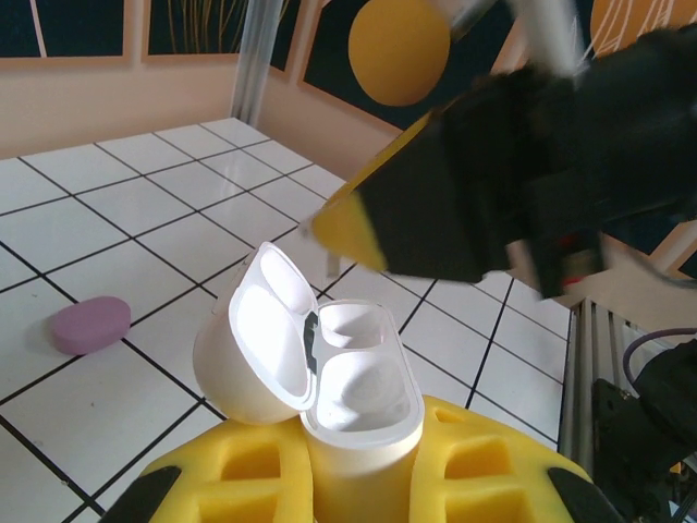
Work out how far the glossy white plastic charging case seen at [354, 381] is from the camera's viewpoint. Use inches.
3.3 inches
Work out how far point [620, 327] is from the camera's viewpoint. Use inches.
26.9 inches
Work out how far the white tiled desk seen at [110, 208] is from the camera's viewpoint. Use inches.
19.9 inches
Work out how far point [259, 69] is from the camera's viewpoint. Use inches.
32.1 inches
